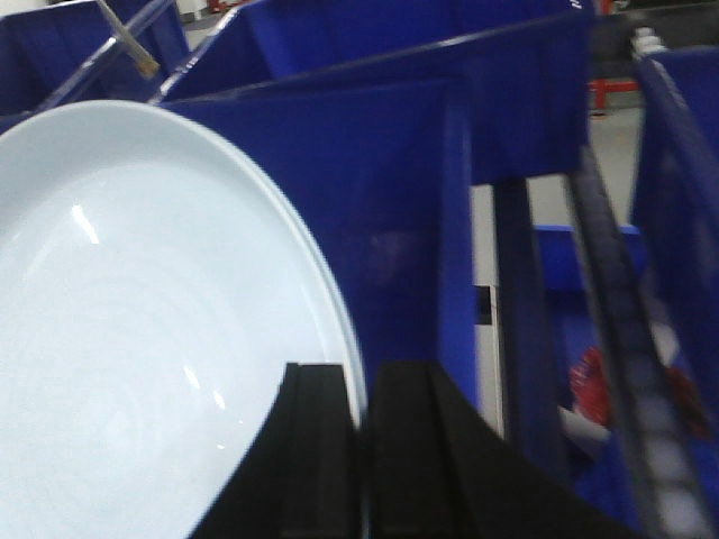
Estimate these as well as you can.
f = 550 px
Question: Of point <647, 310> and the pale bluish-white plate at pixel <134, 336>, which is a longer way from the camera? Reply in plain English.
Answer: Measured from the camera, the farther of point <647, 310> and the pale bluish-white plate at pixel <134, 336> is point <647, 310>.

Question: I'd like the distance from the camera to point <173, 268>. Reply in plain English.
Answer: Seen from the camera, point <173, 268> lies at a depth of 0.171 m.

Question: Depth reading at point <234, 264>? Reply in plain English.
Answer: From the look of it, point <234, 264> is 0.162 m from the camera.

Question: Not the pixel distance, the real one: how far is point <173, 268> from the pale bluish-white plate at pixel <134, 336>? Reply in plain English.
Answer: The Euclidean distance from point <173, 268> to the pale bluish-white plate at pixel <134, 336> measures 0.025 m.

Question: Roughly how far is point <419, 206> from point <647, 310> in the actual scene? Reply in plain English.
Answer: As the crow flies, point <419, 206> to point <647, 310> is 0.238 m.

